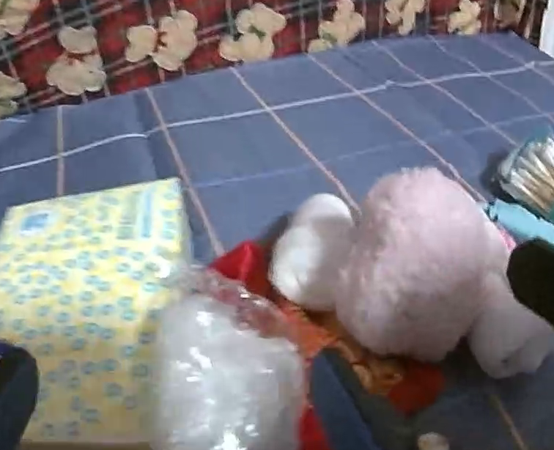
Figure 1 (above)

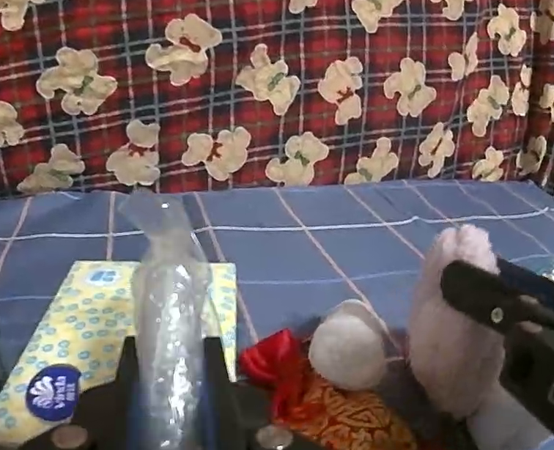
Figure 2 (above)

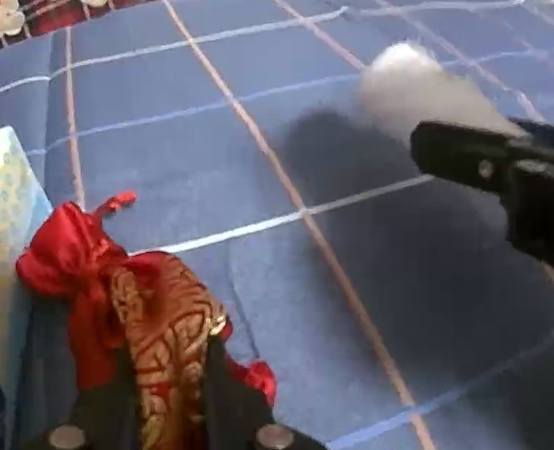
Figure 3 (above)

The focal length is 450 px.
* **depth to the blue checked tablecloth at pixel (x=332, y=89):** 25 cm
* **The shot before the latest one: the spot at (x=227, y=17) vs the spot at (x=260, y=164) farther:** The spot at (x=260, y=164)
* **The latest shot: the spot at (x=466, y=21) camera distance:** 34 cm
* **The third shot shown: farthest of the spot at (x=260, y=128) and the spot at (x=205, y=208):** The spot at (x=260, y=128)
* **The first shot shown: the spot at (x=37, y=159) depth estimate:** 33 cm
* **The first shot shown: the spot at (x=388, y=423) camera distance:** 8 cm
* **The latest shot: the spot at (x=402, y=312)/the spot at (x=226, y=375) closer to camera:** The spot at (x=226, y=375)
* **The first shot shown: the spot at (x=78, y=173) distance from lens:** 31 cm
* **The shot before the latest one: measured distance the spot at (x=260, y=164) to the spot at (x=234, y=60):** 12 cm
